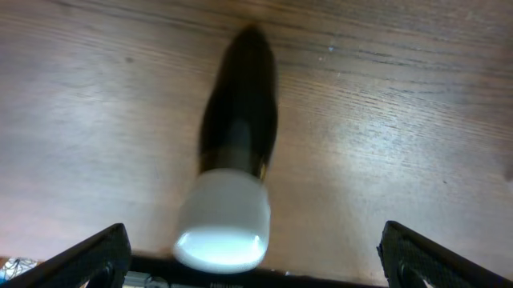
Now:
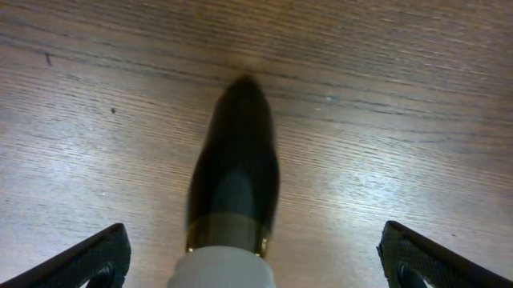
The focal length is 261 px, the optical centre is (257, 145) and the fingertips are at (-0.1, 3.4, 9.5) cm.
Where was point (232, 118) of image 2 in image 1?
[237, 67]
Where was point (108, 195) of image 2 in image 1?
[128, 139]
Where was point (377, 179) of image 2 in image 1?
[375, 128]
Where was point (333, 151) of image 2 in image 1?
[334, 100]
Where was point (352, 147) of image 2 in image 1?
[352, 97]
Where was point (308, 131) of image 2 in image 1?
[310, 81]
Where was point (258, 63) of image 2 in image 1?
[263, 12]
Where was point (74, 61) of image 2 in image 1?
[89, 11]
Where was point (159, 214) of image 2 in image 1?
[175, 156]
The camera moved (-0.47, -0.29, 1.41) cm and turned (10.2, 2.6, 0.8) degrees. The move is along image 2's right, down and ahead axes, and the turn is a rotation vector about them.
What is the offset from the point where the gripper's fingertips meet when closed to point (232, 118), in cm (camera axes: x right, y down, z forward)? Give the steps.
In image 1: (237, 67)
Lens distortion: small
With the camera's turn undone = (237, 67) rotated by (-10.2, -2.6, -0.8) degrees = (225, 116)
Parallax in x = 225 − 232 = -7 px, too small to triangulate
Depth by eye ≈ 13.7 cm
Right of the camera = (x − centre x) × depth / focal length = (232 − 257) × 13.7 / 261 = -1.3 cm
Down from the camera = (y − centre y) × depth / focal length = (118 − 145) × 13.7 / 261 = -1.4 cm
Offset = (right, down, depth) − fingertips = (-1.3, -1.4, 13.7) − (-0.1, 3.4, 9.5) = (-1.2, -4.8, 4.2) cm
Is that point where the fingertips would close? no
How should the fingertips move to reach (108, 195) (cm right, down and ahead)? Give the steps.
In image 1: (128, 139)
Lens distortion: small
With the camera's turn undone = (128, 139) rotated by (-10.2, -2.6, -0.8) degrees = (111, 188)
Parallax in y = 188 − 195 = -7 px, too small to triangulate
Depth by eye ≈ 18.5 cm
Right of the camera = (x − centre x) × depth / focal length = (108 − 257) × 18.5 / 261 = -10.6 cm
Down from the camera = (y − centre y) × depth / focal length = (195 − 145) × 18.5 / 261 = 3.5 cm
Offset = (right, down, depth) − fingertips = (-10.6, 3.5, 18.5) − (-0.1, 3.4, 9.5) = (-10.5, 0.1, 9.0) cm
Is that point where the fingertips would close? no
